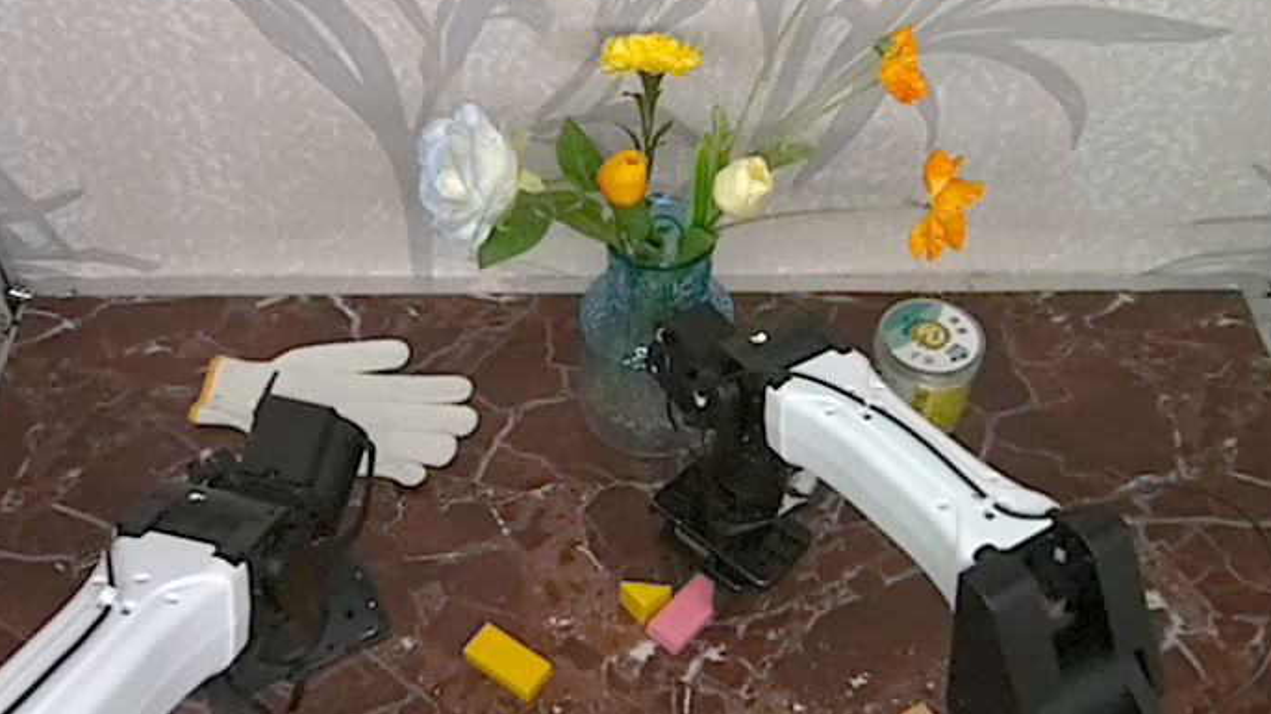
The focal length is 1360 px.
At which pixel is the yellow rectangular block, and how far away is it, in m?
(512, 666), 0.987 m
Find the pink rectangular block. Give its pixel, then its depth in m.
(688, 614), 1.009 m
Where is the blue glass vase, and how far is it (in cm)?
(627, 301), 103.2 cm
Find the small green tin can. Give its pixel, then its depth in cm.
(927, 349), 107.5 cm
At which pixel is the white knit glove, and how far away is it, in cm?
(414, 423), 115.1 cm
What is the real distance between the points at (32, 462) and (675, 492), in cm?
53.8
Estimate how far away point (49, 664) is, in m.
0.530
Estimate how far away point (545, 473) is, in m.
1.107
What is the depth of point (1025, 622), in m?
0.653
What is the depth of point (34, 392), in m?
1.165
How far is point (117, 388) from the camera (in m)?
1.165
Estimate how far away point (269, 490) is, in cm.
71.0
